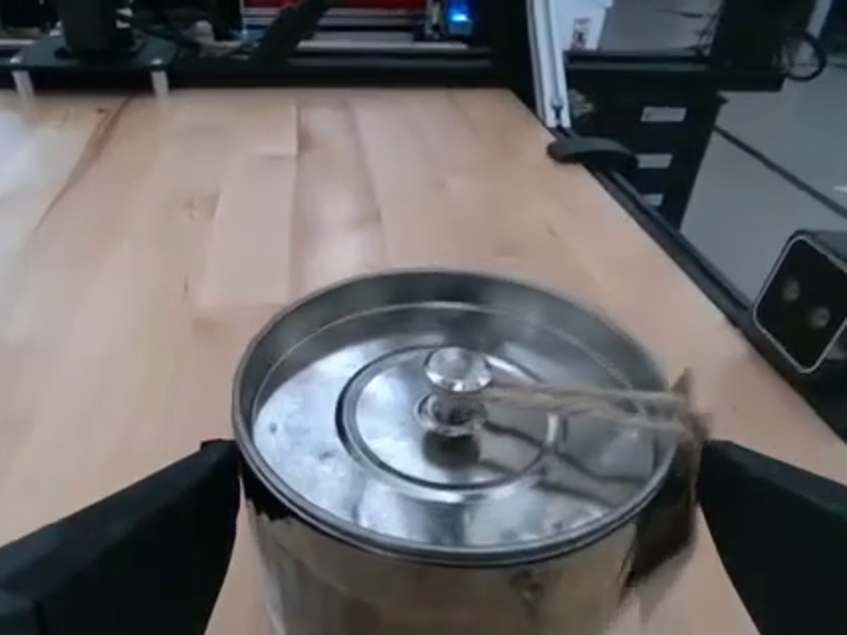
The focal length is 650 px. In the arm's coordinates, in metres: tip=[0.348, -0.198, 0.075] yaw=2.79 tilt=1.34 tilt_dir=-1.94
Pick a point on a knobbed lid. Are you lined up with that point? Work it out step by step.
Knobbed lid: at (455, 381)
Spot straight below the gripper: (479, 475)
Error right in the image ≈ -0.005 m
Error up in the image ≈ 0.003 m
Image right, in the arm's axes = (cos(yaw), sin(yaw)) = (cos(2.79), sin(2.79)) = (-0.939, 0.344)
Image up, in the arm's axes = (-sin(yaw), cos(yaw)) = (-0.344, -0.939)
Move = error right * image right + error up * image up = -0.005 * (-0.939, 0.344) + 0.003 * (-0.344, -0.939) = (0.004, -0.005) m
Goal = tip + move = (0.348, -0.198) + (0.004, -0.005) = (0.352, -0.203) m
Length of the move = sqrt(0.004^2 + (-0.005)^2) = 0.006 m
Lined up (within 0.02 m)? 0.006 < 0.02, so yes
